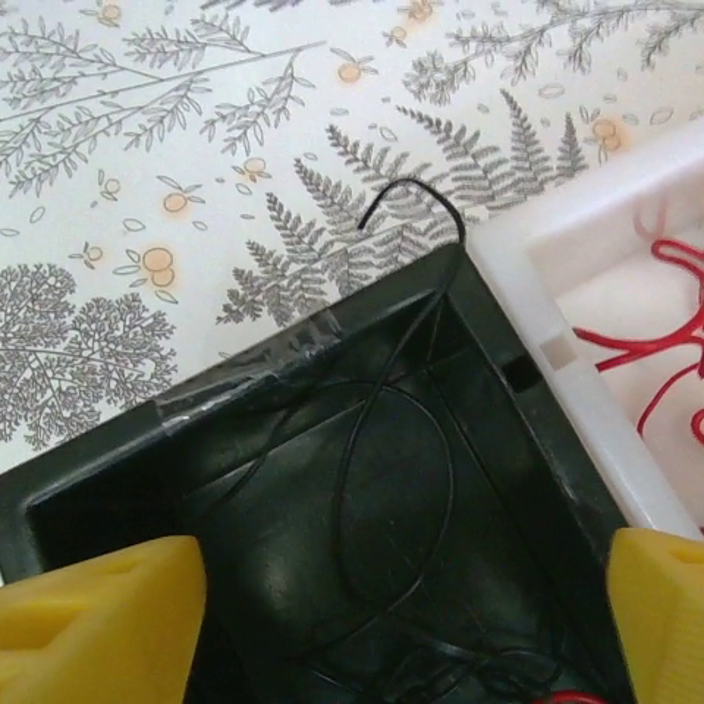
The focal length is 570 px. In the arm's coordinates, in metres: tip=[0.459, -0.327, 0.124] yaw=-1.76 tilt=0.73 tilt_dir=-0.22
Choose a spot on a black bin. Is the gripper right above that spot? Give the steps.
Black bin: at (96, 483)
Spot straight below the gripper: (395, 538)
Offset right in the image ≈ -0.066 m
Offset up in the image ≈ 0.015 m
Image right, in the arm's axes = (cos(yaw), sin(yaw)) = (cos(-1.76), sin(-1.76)) = (-0.188, -0.982)
Image up, in the arm's axes = (-sin(yaw), cos(yaw)) = (0.982, -0.188)
Move = offset right × image right + offset up × image up = -0.066 × (-0.188, -0.982) + 0.015 × (0.982, -0.188) = (0.027, 0.062) m
New position = tip + move = (0.459, -0.327) + (0.027, 0.062) = (0.486, -0.265) m
Distance to move = √(0.027² + 0.062²) = 0.068 m
Lined up (within 0.02 m)? 0.068 ≥ 0.02, so no
